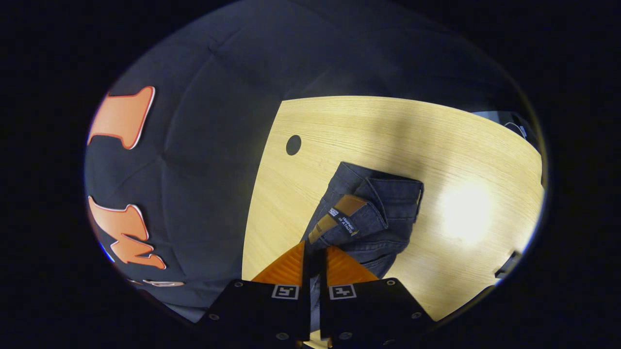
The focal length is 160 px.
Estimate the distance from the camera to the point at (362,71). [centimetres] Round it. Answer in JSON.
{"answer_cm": 43}
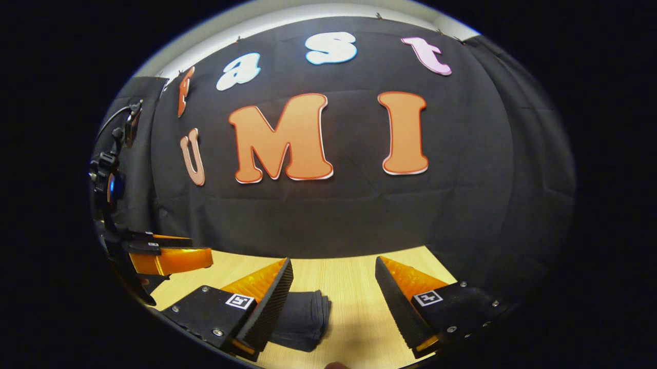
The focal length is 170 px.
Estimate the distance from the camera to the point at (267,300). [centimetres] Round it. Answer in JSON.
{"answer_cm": 7}
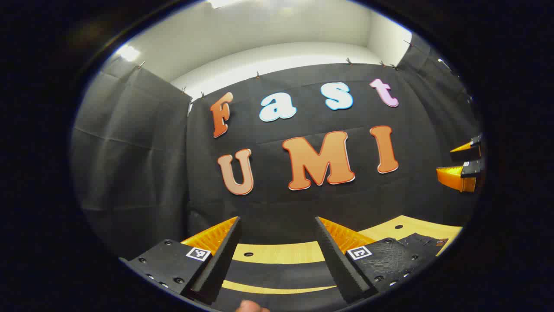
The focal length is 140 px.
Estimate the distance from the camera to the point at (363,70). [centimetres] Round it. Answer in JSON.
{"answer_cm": 69}
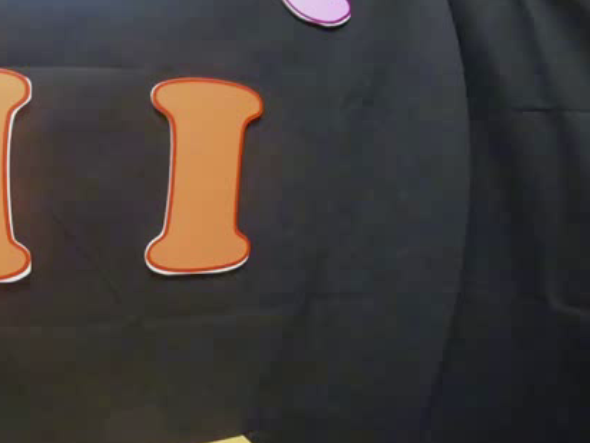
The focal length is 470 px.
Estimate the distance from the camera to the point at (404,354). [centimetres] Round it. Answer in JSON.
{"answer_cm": 90}
